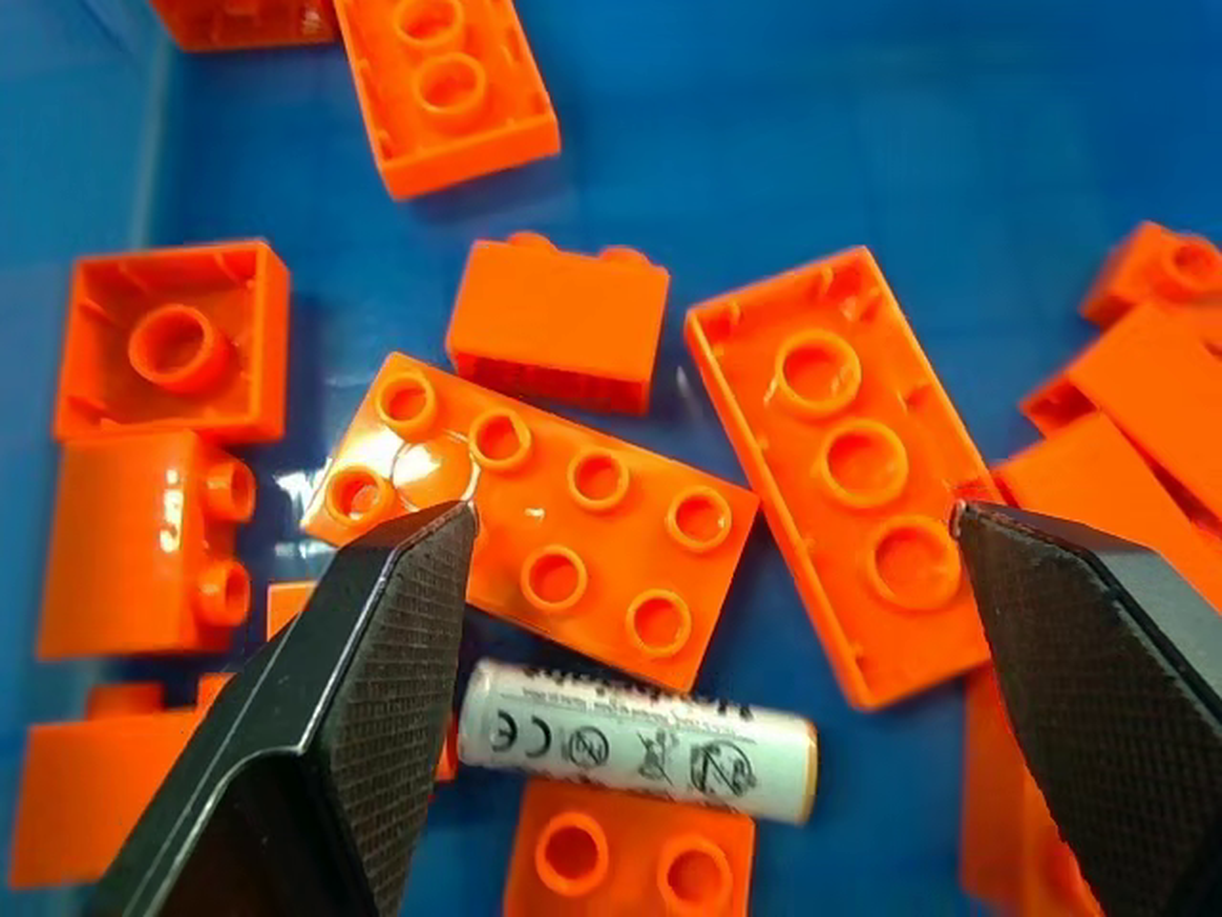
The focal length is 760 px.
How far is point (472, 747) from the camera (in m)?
0.10
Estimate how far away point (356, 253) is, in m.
0.13
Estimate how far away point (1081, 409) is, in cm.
11.3
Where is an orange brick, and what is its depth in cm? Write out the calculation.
Position in the image: (860, 457)
Endpoints: (777, 276), (956, 673)
Size in pixels = sqrt((956 - 777)^2 + (673 - 276)^2) = 435 px
Real size: about 6.1 cm
Depth = focal length * real size / size in pixels = 760 * 6.1 / 435 = 10.7 cm
